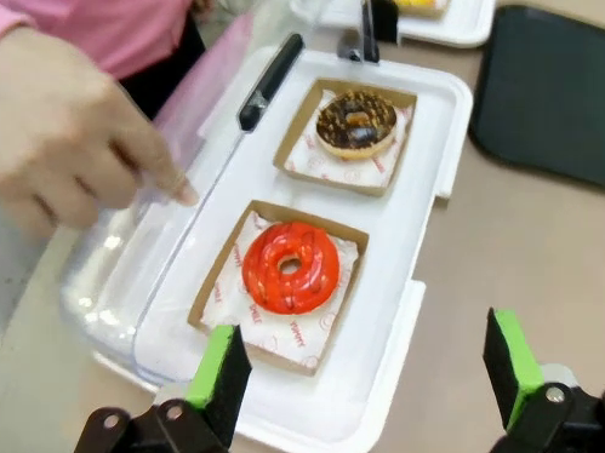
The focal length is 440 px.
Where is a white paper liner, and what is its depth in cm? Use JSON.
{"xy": [297, 339], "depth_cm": 39.6}
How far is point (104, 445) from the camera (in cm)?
7.9
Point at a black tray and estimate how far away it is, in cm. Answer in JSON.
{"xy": [561, 103], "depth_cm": 52.9}
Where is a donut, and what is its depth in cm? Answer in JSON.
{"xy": [280, 291], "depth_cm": 38.7}
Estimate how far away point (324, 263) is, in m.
0.40
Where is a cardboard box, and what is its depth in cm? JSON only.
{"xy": [399, 98], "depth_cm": 52.4}
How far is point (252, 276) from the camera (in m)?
0.40
